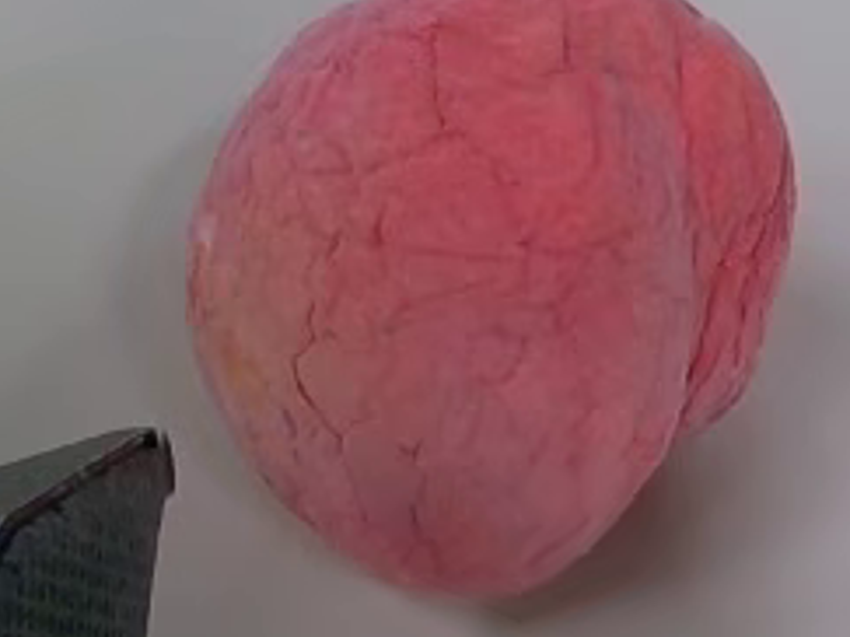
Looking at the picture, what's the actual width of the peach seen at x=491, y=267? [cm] 6.5
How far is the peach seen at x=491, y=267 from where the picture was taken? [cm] 12.2
